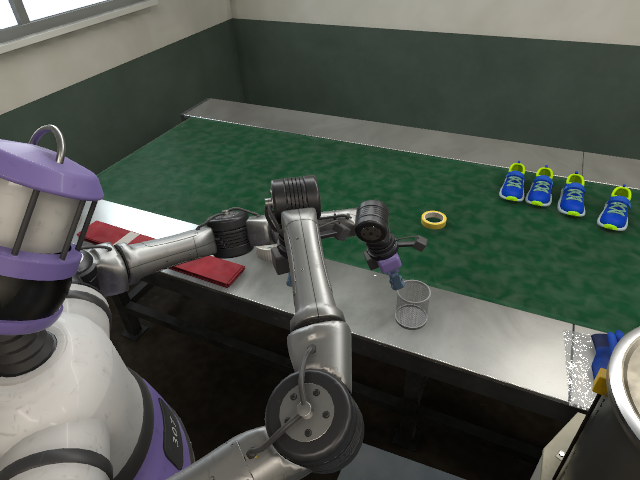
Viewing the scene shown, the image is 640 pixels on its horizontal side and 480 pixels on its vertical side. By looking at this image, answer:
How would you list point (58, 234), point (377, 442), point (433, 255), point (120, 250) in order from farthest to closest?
point (377, 442), point (433, 255), point (120, 250), point (58, 234)

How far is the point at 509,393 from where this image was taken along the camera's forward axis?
1.07 metres

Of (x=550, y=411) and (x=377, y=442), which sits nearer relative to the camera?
(x=550, y=411)

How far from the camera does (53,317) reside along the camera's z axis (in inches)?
22.26

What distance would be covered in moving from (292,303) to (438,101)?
230.5cm

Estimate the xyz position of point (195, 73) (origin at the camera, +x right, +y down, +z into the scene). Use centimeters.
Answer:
(-84.5, -113.0, 318.8)

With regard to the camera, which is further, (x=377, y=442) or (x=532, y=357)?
(x=377, y=442)

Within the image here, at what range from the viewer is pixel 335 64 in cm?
327.6

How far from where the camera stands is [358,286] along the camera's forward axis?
4.326 feet

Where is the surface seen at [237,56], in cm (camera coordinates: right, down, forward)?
(-62.7, -139.5, 357.0)

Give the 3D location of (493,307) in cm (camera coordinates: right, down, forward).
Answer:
(45.6, 17.7, 123.3)

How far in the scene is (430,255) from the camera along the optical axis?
1417 millimetres

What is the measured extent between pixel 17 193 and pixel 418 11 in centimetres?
286.4

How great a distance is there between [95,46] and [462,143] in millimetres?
1930

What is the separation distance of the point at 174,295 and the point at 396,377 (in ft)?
3.94

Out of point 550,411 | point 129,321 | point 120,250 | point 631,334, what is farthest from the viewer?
point 129,321

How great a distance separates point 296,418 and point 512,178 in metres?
1.41

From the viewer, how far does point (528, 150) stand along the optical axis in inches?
75.28

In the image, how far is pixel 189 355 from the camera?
2111 mm

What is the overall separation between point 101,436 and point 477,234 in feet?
3.97

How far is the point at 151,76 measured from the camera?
9.315 ft

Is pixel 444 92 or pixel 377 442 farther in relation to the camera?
pixel 444 92

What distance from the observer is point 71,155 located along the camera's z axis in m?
2.46
